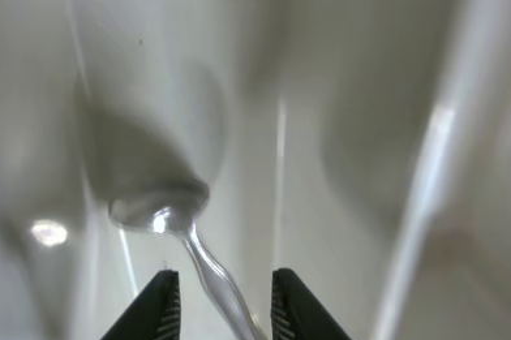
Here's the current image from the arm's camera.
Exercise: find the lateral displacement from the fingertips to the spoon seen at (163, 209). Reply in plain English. Something like 1.9 cm left.
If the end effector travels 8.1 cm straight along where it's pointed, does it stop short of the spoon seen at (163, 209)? nope
